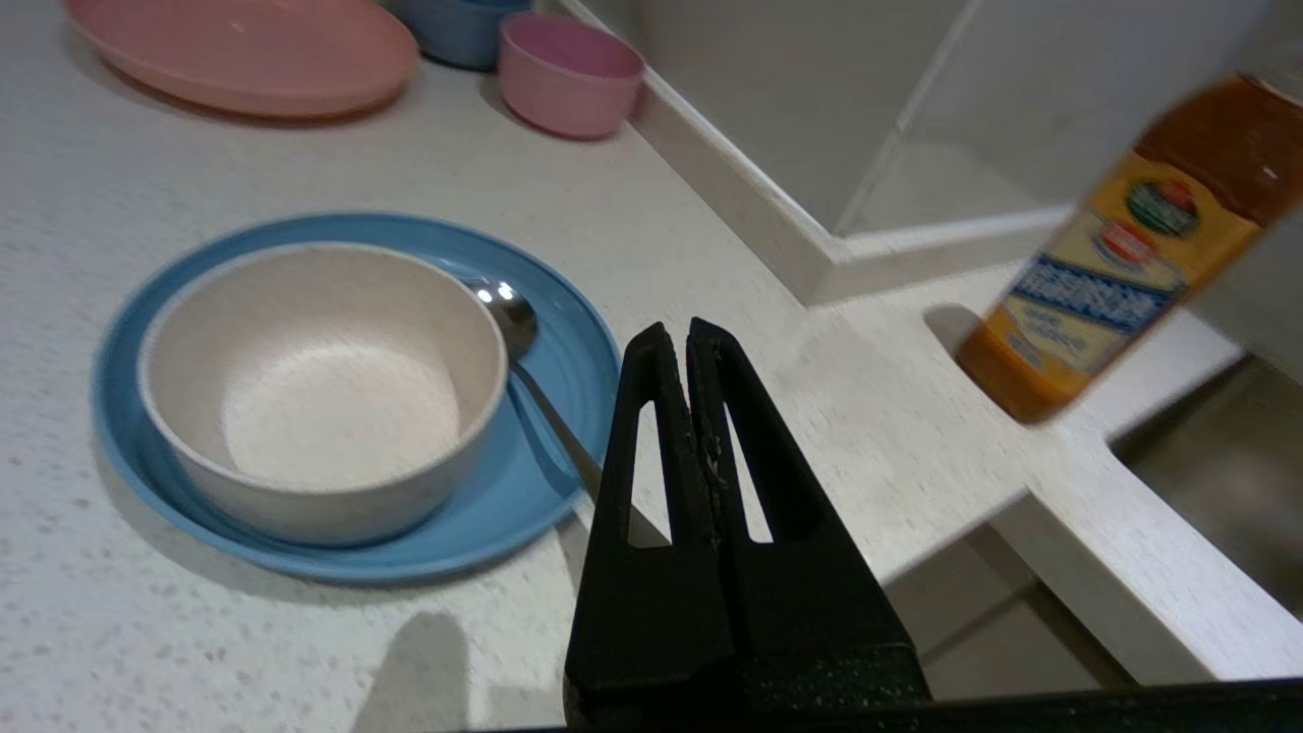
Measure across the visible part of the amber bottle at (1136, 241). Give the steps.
Actual span ≈ 7.4 cm
Edge pixels: (1093, 191), (1188, 301)
Apparent span = √((1188 - 1093)² + (301 - 191)²) = 145 px
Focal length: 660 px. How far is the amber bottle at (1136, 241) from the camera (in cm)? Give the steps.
Depth = focal length · actual span / apparent span = 660 · 7.4 / 145 = 33.7 cm
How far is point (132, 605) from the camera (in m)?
0.208
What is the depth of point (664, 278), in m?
0.419
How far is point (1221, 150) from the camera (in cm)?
30.9
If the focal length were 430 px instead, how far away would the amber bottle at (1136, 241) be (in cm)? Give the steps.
Depth = focal length · actual span / apparent span = 430 · 7.4 / 145 = 21.9 cm
